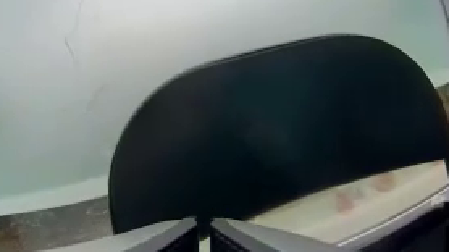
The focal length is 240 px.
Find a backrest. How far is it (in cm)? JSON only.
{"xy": [254, 133], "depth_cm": 25.3}
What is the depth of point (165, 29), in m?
0.54
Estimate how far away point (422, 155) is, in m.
0.24
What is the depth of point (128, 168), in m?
0.24
